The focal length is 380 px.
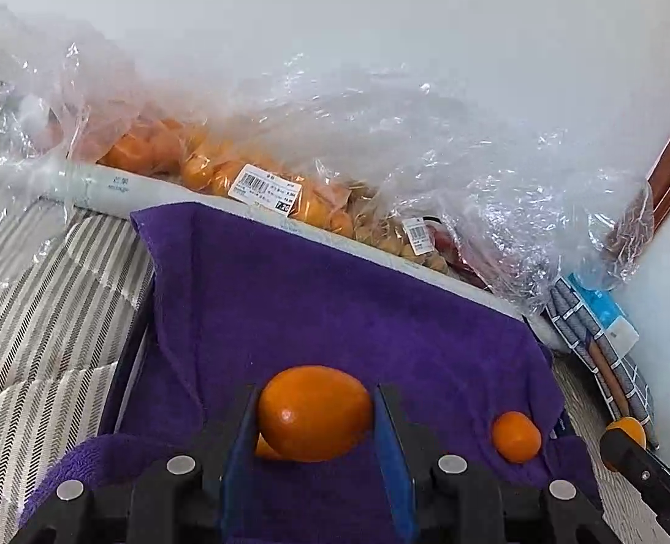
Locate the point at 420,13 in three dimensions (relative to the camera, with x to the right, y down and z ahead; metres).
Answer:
(0.094, -0.276, 0.325)

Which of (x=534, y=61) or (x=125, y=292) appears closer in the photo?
(x=125, y=292)

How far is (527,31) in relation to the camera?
1.126 ft

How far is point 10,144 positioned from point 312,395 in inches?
9.40

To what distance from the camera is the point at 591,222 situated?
323mm

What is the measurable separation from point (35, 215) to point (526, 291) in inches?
17.85

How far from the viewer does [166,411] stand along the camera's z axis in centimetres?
15.5

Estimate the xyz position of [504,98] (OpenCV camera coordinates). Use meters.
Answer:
(0.211, -0.217, 0.399)

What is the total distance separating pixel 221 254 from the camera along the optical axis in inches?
9.43

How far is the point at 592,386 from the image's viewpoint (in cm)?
40.9

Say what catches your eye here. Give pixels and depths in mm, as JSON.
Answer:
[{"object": "purple towel", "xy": [322, 301], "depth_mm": 269}, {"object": "smaller orange", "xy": [517, 436], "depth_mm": 220}]

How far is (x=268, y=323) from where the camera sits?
23.4cm

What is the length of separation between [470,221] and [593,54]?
330 mm

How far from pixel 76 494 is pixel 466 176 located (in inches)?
16.57

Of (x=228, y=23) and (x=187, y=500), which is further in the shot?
(x=228, y=23)

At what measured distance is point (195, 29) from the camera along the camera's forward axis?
11.74 inches

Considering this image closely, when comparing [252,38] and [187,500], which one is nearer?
[187,500]

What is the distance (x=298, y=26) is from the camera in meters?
0.318
